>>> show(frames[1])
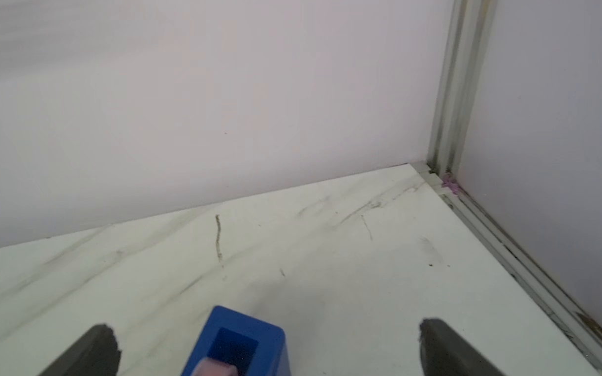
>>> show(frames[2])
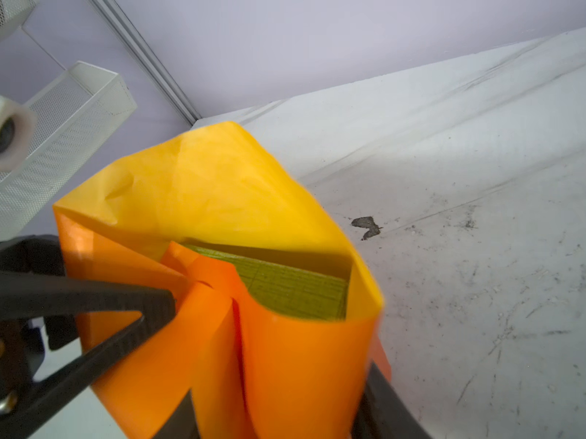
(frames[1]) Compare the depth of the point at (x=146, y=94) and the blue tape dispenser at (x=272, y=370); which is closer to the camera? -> Pretty sure it's the blue tape dispenser at (x=272, y=370).
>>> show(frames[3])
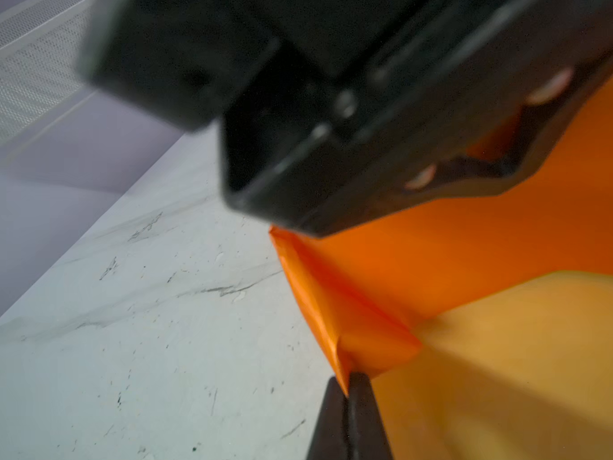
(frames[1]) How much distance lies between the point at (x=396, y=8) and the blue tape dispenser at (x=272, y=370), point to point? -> Somewhere around 36.8 centimeters.
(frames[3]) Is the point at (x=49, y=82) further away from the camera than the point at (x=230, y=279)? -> Yes
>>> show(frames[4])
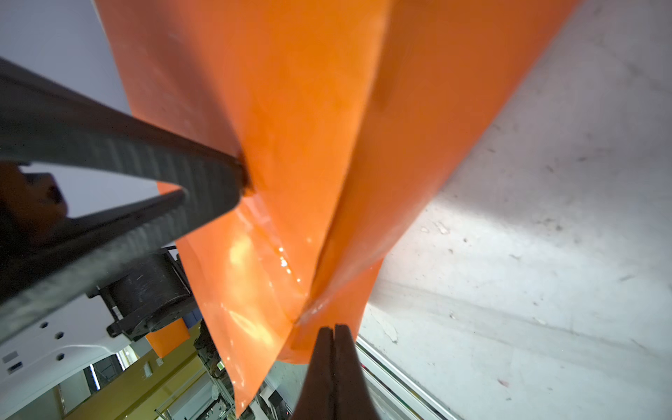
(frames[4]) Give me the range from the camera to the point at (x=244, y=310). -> That's 10.8 centimeters.
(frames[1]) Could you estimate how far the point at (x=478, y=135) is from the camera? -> About 45.3 centimeters.
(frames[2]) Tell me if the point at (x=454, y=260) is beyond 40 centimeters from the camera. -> No
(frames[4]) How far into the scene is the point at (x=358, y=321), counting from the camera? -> Its depth is about 15.5 centimeters.
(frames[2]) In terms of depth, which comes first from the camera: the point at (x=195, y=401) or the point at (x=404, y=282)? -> It's the point at (x=195, y=401).
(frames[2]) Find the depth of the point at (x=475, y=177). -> Depth: 24.4 centimeters.
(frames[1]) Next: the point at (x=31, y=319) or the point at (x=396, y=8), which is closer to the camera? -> Should be the point at (x=31, y=319).
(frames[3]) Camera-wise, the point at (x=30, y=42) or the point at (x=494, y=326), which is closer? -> It looks like the point at (x=494, y=326) is nearer.
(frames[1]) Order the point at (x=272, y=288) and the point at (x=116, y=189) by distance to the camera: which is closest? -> That would be the point at (x=272, y=288).
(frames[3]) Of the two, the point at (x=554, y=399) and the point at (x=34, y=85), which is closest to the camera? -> Going with the point at (x=554, y=399).
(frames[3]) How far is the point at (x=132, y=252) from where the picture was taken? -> It's about 35.8 centimeters away.
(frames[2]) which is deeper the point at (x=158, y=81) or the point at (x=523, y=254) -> The point at (x=158, y=81) is the more distant one.
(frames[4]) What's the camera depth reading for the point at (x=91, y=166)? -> It's about 5.4 centimeters away.
